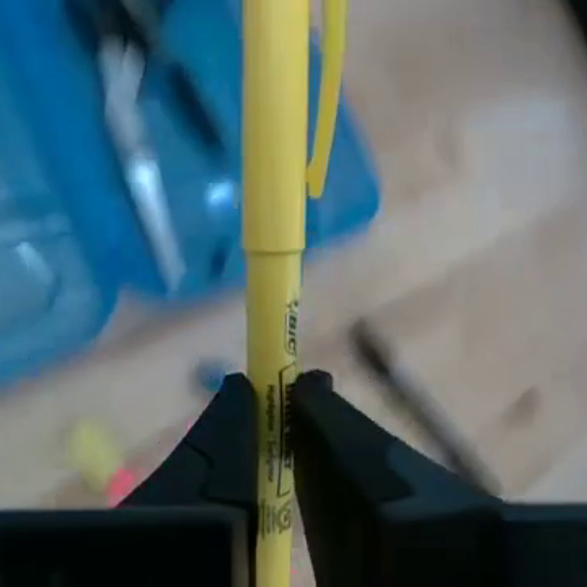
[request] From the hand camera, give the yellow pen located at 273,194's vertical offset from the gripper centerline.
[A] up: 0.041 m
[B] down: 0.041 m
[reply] [A]
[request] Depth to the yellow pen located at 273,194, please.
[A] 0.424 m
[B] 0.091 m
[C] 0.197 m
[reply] [B]
